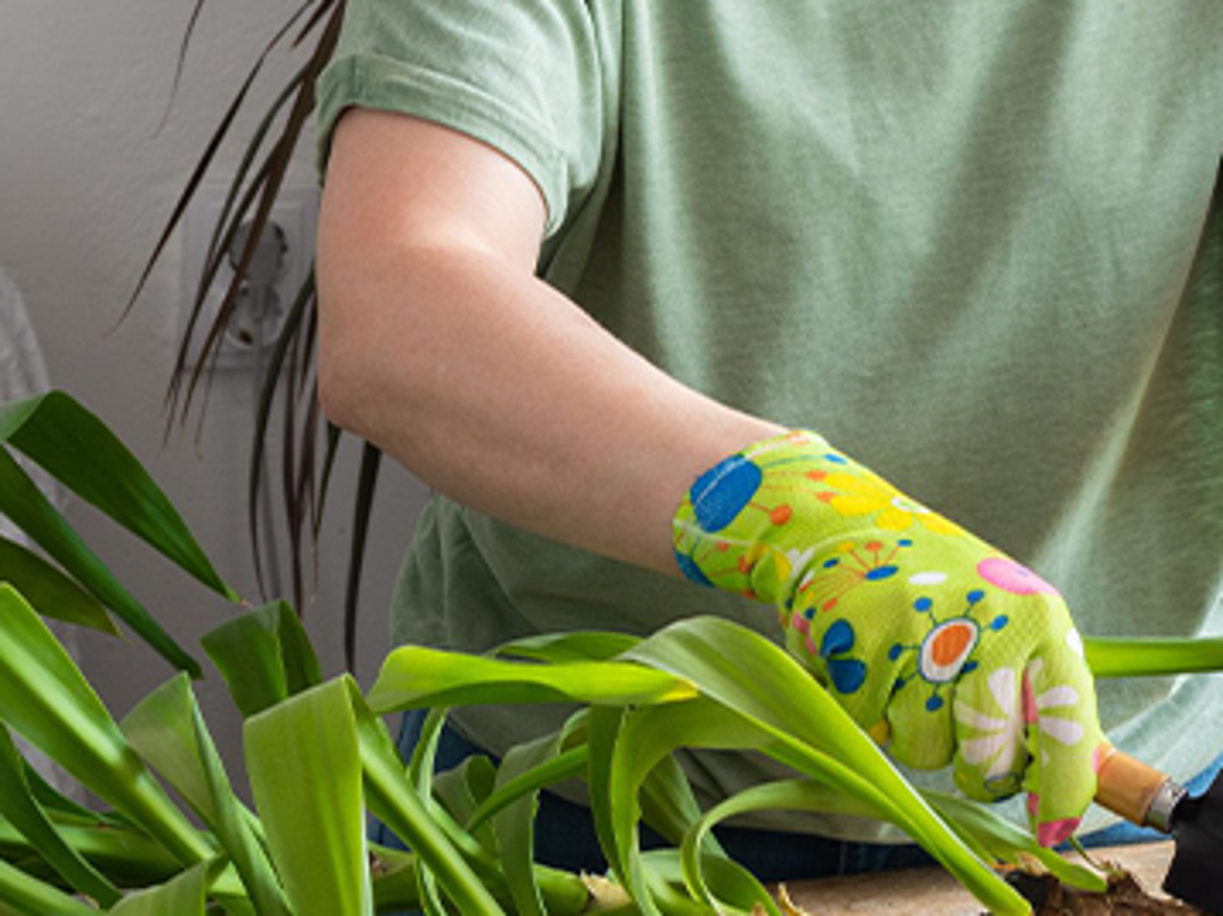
i need the depth for the floral patterned gardening glove seen at 903,623
About 109 centimeters.
Out of the spot at pixel 459,281 and the spot at pixel 995,186, which is closer in?
The spot at pixel 459,281.
Is the spot at pixel 1026,309 out past 300 centimeters from the camera?
No.
What's the distance from my viewpoint to the spot at pixel 1214,11?
About 155 centimeters.
